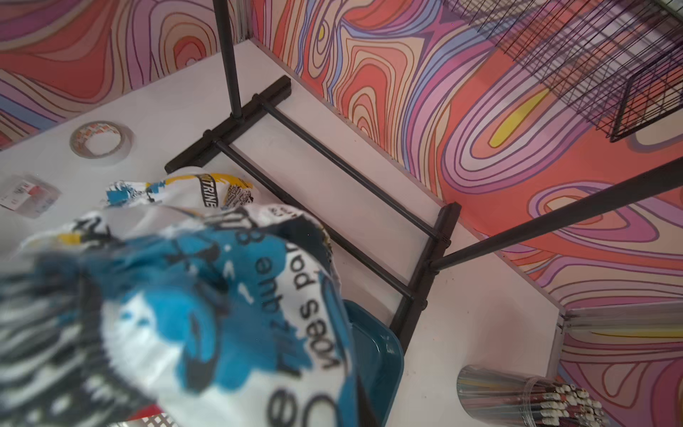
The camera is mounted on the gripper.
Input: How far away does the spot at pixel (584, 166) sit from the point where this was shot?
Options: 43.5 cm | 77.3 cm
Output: 43.5 cm
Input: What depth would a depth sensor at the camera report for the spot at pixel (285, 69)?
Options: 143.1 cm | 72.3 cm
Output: 72.3 cm
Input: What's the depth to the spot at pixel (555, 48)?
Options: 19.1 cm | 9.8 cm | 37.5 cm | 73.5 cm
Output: 37.5 cm
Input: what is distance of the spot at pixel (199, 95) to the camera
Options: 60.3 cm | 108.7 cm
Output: 60.3 cm
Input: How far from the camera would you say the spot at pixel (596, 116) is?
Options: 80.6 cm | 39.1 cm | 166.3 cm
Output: 39.1 cm
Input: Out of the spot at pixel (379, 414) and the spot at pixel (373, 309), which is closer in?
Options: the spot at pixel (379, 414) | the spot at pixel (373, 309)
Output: the spot at pixel (379, 414)
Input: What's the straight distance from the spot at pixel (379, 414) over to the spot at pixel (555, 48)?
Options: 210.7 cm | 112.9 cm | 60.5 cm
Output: 60.5 cm
